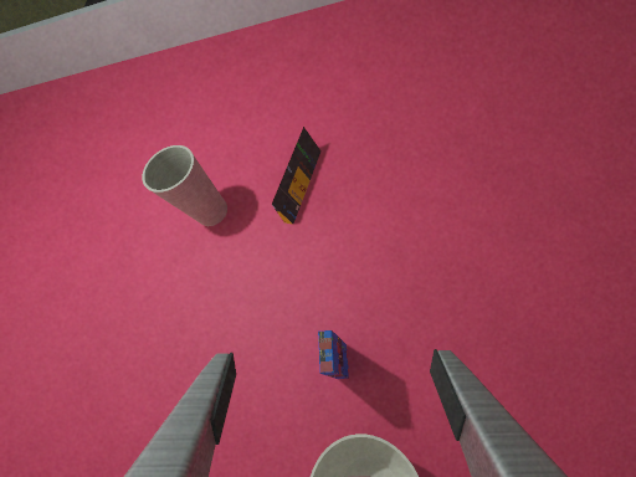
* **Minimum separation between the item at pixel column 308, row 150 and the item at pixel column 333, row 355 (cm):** 17.0
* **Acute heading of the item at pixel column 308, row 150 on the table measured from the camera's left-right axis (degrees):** 72
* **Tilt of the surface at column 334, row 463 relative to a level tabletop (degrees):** 61
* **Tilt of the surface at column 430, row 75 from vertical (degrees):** 90
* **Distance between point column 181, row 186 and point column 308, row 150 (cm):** 17.9
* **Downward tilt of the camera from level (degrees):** 61
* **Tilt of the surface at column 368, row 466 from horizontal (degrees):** 0
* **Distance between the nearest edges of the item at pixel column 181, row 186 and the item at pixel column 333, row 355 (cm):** 23.4
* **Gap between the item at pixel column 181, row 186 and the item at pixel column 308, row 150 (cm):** 8.8
